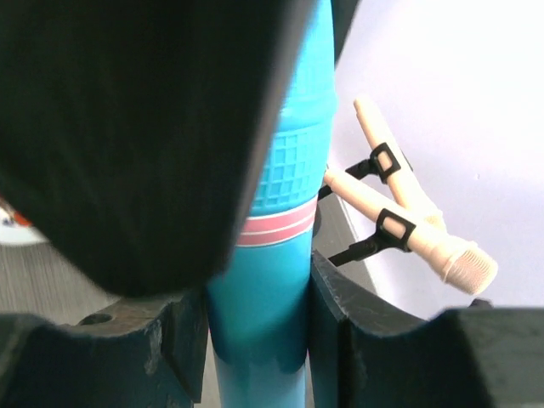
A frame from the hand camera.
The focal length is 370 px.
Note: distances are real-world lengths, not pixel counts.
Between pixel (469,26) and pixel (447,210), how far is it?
29.4 cm.
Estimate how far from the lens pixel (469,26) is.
58.3 cm.
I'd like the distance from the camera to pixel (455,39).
59.9 cm.
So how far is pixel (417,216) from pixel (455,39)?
35.2 cm.
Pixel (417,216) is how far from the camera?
43.0 cm.
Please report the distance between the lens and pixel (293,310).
10.9 cm.
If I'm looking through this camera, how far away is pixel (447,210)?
62.6 cm.
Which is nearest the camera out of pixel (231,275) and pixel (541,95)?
Pixel (231,275).
